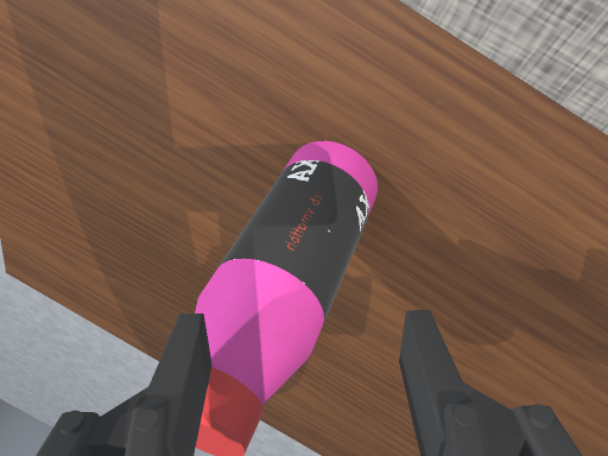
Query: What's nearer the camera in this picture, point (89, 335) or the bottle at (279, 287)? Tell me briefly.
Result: Between point (89, 335) and the bottle at (279, 287), the lens is nearest to the bottle at (279, 287).
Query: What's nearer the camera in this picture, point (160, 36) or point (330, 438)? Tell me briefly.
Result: Between point (160, 36) and point (330, 438), the lens is nearest to point (160, 36).
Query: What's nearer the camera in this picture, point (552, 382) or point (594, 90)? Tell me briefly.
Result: Between point (552, 382) and point (594, 90), the lens is nearest to point (594, 90).
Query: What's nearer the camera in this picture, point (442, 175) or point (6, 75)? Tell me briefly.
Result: Between point (442, 175) and point (6, 75), the lens is nearest to point (442, 175).
